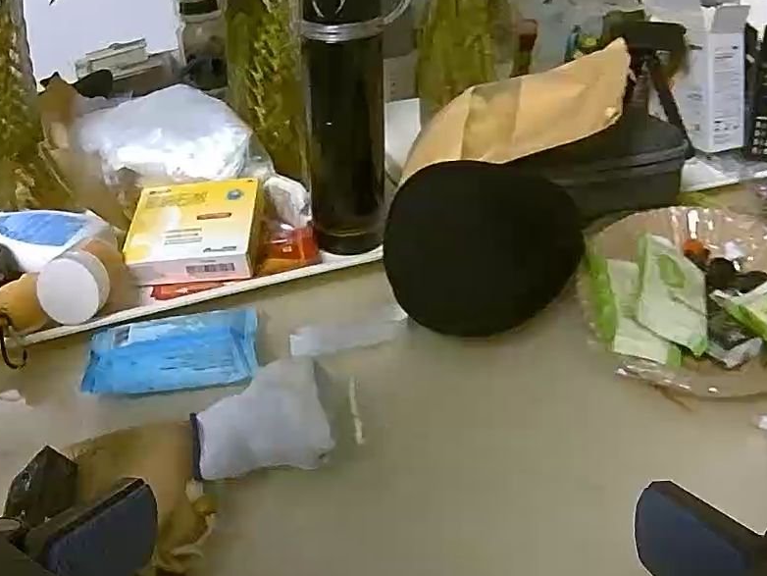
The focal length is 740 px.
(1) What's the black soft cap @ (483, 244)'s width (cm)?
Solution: 14.1 centimetres, roughly.
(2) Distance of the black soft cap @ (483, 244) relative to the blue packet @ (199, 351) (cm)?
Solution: Somewhere around 20.9 centimetres.
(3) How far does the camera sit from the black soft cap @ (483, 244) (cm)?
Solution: The camera is 49.1 centimetres from the black soft cap @ (483, 244).
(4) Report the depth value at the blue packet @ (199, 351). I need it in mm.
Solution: It's roughly 503 millimetres from the lens.
